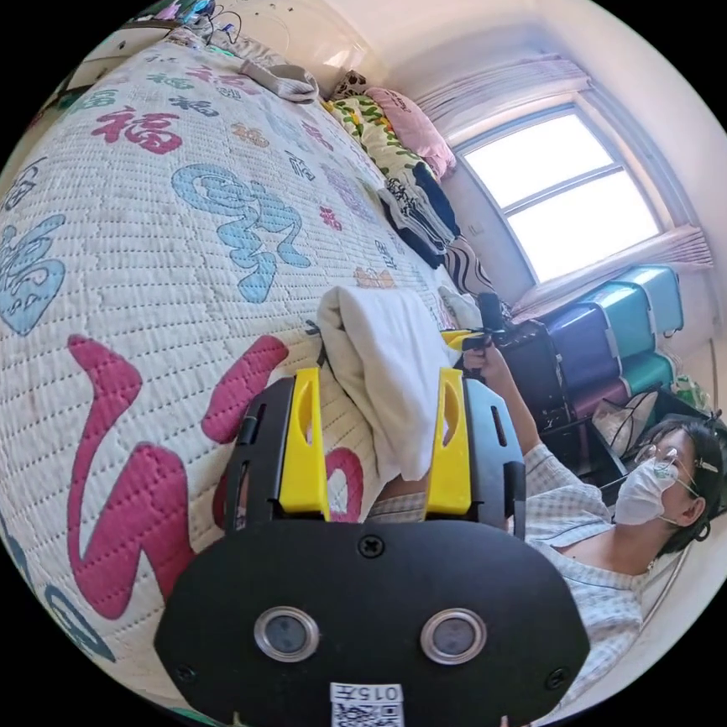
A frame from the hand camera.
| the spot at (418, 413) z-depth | 190 millimeters. |
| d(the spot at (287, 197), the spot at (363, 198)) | 312 millimeters. |
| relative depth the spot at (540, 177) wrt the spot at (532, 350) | 245 millimeters. |
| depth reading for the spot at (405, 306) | 265 millimeters. |
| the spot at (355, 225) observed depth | 385 millimeters. |
